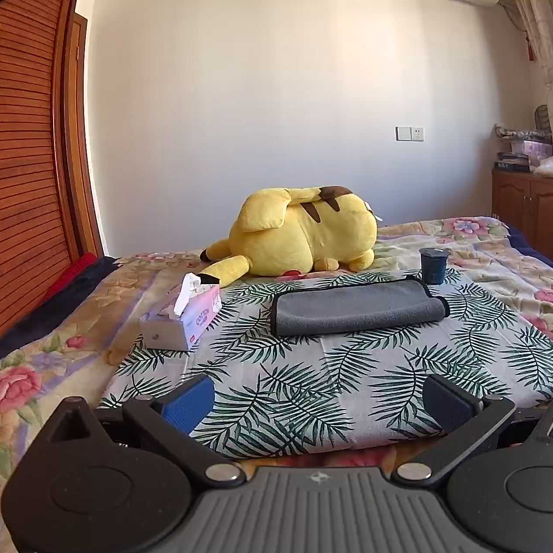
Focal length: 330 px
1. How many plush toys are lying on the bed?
Just one
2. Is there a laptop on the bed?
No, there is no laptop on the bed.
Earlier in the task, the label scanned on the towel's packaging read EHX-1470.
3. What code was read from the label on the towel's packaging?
The label on the towel's packaging read EHX-1470.
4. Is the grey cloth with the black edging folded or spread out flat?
The grey cloth is folded over.
